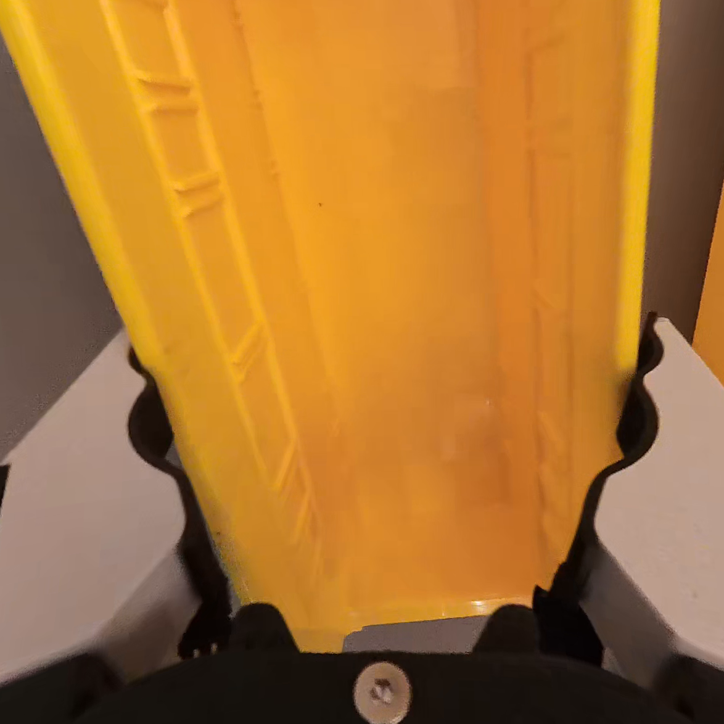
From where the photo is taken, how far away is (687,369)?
97mm

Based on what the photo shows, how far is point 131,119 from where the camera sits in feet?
0.356

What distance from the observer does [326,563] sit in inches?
8.06

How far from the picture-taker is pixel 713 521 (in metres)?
0.068

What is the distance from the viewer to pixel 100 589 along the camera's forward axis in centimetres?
6.7

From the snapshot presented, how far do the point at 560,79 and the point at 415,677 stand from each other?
4.77 inches

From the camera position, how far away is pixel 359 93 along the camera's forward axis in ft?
0.566

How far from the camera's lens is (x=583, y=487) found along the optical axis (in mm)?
136

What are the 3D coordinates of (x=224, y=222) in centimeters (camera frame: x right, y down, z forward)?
(-3.8, -4.0, 14.3)

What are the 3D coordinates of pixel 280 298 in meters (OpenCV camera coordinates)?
(-0.028, -0.023, 0.179)

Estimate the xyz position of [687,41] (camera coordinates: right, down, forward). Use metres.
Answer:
(0.140, -0.138, 0.199)

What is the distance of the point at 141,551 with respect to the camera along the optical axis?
7.1 cm

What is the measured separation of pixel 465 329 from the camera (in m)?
0.209

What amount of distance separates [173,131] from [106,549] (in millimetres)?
97
